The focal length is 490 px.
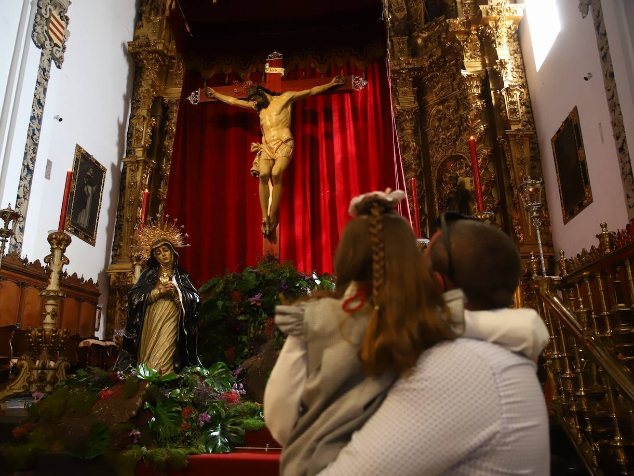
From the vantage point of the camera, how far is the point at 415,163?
7.39 m

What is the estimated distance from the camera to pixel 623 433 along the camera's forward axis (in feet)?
10.1

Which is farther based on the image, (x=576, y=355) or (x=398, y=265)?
(x=576, y=355)

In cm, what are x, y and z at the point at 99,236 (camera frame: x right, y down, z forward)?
(-326, -3, 736)

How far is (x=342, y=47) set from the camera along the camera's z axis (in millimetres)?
8478

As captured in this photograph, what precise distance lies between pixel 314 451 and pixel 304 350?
0.75 feet

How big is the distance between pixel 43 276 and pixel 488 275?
6.32 meters

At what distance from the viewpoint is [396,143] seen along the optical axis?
7613 mm

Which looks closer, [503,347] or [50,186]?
[503,347]

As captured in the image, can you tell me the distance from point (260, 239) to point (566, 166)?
168 inches

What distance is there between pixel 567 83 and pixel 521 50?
1.70 meters

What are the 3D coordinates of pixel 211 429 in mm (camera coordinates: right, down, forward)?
(-717, 1301, 3328)

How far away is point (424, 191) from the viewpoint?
7282 mm

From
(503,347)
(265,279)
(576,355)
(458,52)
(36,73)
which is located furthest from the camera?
(458,52)

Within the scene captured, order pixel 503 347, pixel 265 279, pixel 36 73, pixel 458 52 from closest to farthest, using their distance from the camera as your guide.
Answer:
pixel 503 347
pixel 265 279
pixel 36 73
pixel 458 52

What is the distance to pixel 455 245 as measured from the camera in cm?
131

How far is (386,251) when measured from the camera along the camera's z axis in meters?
1.18

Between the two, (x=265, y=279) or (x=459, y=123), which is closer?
(x=265, y=279)

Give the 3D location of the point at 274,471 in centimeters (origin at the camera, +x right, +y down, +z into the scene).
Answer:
(-25, 140, 293)

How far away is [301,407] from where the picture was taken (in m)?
1.26

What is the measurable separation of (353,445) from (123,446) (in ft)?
8.68

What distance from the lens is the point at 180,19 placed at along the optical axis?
25.4 feet

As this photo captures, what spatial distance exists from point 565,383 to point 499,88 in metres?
4.89
